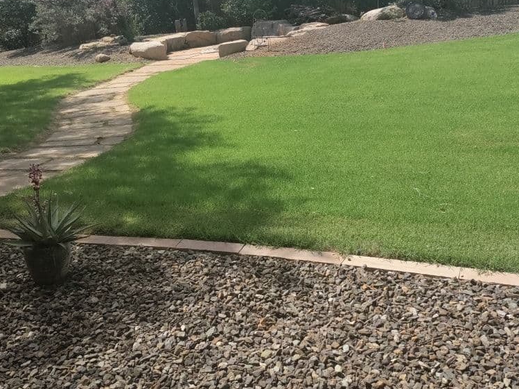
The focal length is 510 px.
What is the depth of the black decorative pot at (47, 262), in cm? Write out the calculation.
Edges: (23, 256), (71, 256)
Real span ≈ 27.9 cm
Span in pixels = 71 − 23 = 48 px
Distance from the camera = focal length × real span / span in pixels = 510 × 27.9 / 48 = 296.4 cm
